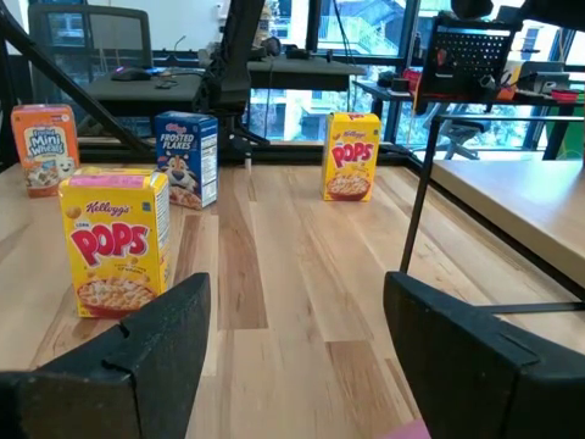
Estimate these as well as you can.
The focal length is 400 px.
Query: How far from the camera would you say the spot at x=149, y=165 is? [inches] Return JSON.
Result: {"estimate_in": 27.9}
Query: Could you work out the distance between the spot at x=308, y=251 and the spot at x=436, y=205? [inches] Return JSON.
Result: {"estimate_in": 10.4}
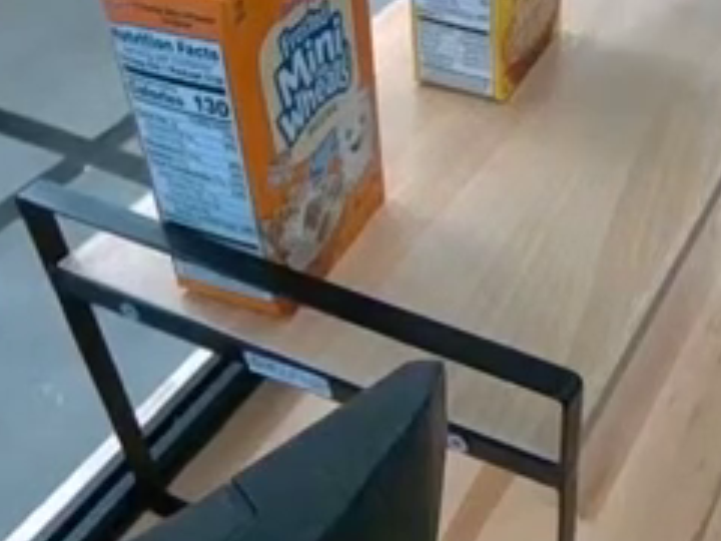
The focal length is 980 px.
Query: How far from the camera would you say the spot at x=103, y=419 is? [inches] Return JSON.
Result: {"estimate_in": 65.3}
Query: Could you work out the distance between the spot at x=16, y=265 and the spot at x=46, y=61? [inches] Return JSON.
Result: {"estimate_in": 31.5}
